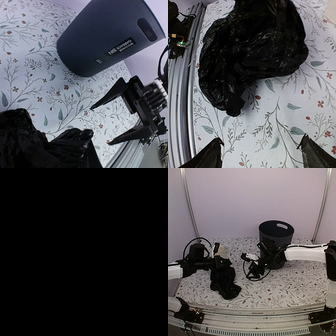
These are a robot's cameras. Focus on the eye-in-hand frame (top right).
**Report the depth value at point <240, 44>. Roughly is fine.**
roughly 6 inches

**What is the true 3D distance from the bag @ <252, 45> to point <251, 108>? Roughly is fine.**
roughly 5 inches

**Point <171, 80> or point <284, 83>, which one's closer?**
point <284, 83>

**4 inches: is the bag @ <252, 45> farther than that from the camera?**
yes

